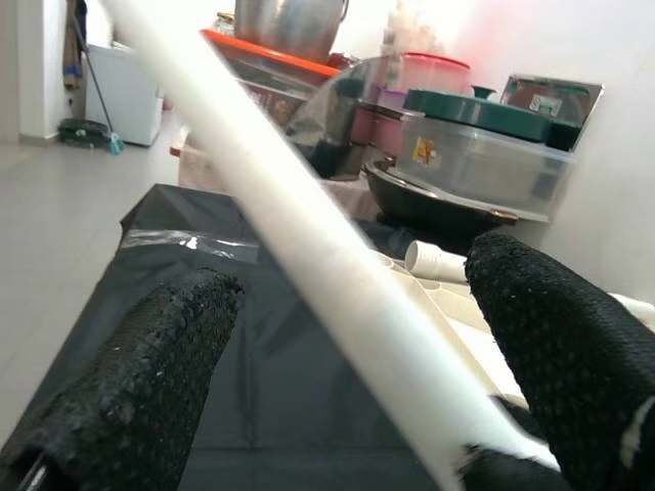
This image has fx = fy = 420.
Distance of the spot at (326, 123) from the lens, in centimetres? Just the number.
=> 112.5
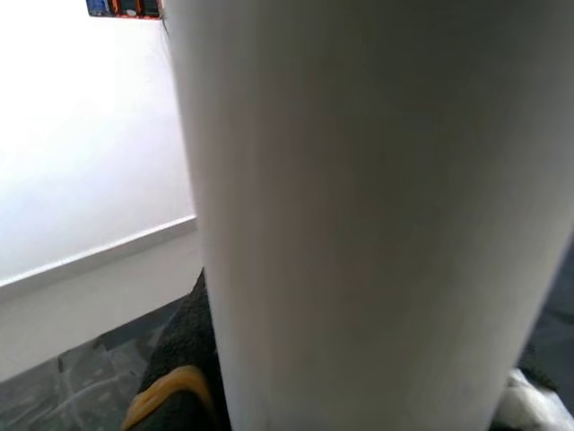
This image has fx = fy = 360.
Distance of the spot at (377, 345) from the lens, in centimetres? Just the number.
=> 5.6
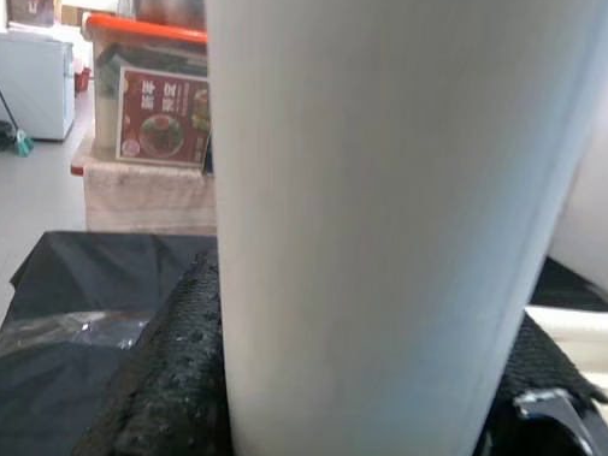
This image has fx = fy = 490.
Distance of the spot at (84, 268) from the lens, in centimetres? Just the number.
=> 58.1
